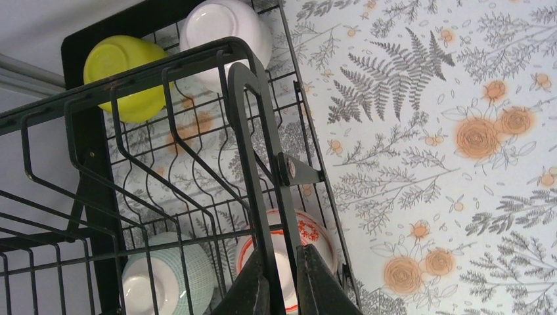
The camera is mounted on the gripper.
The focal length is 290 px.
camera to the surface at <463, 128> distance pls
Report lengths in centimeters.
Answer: ~31.3 cm.
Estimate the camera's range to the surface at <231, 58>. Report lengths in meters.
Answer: ~0.116 m.
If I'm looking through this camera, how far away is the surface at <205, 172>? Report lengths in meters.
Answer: ~0.377 m.
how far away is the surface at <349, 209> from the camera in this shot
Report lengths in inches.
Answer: ~13.1 in.
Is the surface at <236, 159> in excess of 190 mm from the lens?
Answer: Yes.
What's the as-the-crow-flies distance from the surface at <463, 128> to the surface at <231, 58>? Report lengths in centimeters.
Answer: ~29.8 cm.
